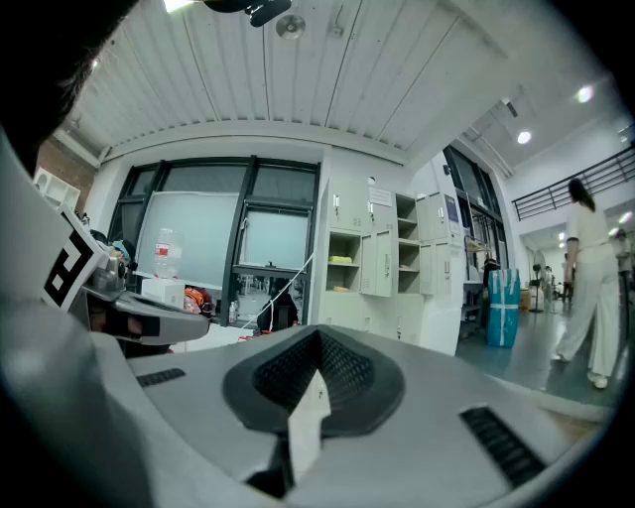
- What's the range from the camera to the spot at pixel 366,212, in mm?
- Estimated at 1131 millimeters.
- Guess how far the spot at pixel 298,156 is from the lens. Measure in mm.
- Depth: 1842 millimeters.
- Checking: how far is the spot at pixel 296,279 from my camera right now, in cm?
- It's roughly 167.2 centimeters from the lens.
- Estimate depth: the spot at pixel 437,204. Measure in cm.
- 107.4 centimeters from the camera.
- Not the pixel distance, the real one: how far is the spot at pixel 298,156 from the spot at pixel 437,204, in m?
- Approximately 1.766 meters.
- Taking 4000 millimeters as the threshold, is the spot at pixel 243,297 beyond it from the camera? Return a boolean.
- False
